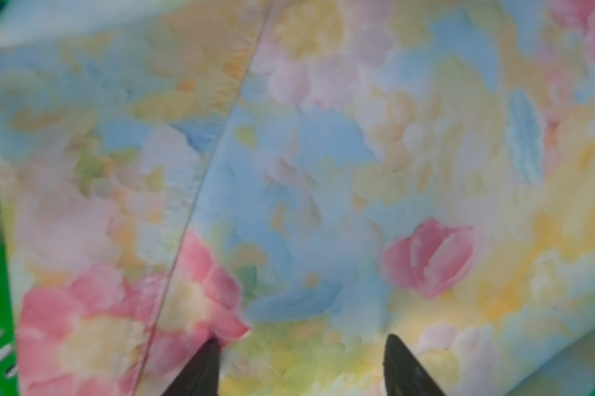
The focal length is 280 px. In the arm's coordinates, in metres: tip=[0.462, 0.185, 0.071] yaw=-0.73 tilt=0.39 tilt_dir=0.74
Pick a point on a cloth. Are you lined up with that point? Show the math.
Cloth: pixel (395, 135)
Going straight down, the gripper lands at: (303, 331)
Gap right in the image ≈ 0.026 m
Gap up in the image ≈ 0.062 m
Image right, in the arm's axes = (cos(yaw), sin(yaw)) = (cos(-0.73), sin(-0.73)) = (0.745, -0.667)
Image up, in the arm's axes = (-sin(yaw), cos(yaw)) = (0.667, 0.745)
Move = gap right × image right + gap up × image up = 0.026 × (0.745, -0.667) + 0.062 × (0.667, 0.745) = (0.061, 0.029) m
Goal = tip + move = (0.462, 0.185) + (0.061, 0.029) = (0.523, 0.214) m
Distance to move = √(0.061² + 0.029²) = 0.068 m
Lined up (within 0.02 m)? 0.068 ≥ 0.02, so no
